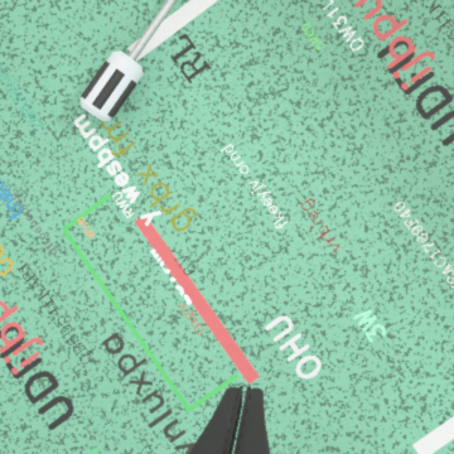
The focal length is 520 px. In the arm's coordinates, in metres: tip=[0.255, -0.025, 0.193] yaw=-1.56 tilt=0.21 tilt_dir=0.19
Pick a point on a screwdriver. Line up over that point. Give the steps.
Screwdriver: pixel (119, 75)
Going straight down, the gripper lands at: (284, 303)
Offset right in the picture ≈ -0.102 m
Offset up in the picture ≈ 0.134 m
Picture right, in the arm's axes = (cos(yaw), sin(yaw)) = (cos(-1.56), sin(-1.56)) = (0.011, -1.000)
Picture up, in the arm's axes = (-sin(yaw), cos(yaw)) = (1.000, 0.011)
Move = offset right × picture right + offset up × picture up = -0.102 × (0.011, -1.000) + 0.134 × (1.000, 0.011) = (0.133, 0.103) m
Target = tip + move = (0.255, -0.025) + (0.133, 0.103) = (0.388, 0.078) m
Length of the move = √(0.133² + 0.103²) = 0.168 m
Already lined up (within 0.02 m)? 0.168 ≥ 0.02, so no
